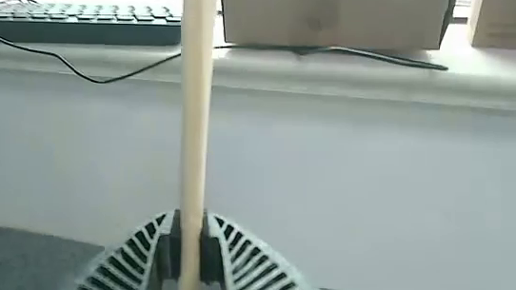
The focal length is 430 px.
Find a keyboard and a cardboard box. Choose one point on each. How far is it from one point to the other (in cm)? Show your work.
Keyboard: pixel (41, 11), depth: about 44.9 cm
Cardboard box: pixel (335, 8), depth: about 34.3 cm
Gap in the image plane: about 28.0 cm
Depth gap = 44.9 - 34.3 = 10.6 cm
Total distance = sqrt(gap in the image plane^2 + depth gap^2) = sqrt(28.0^2 + 10.6^2) = 29.9 cm
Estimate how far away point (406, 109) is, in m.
0.369
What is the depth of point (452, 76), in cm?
33.5
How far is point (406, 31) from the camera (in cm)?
33.6
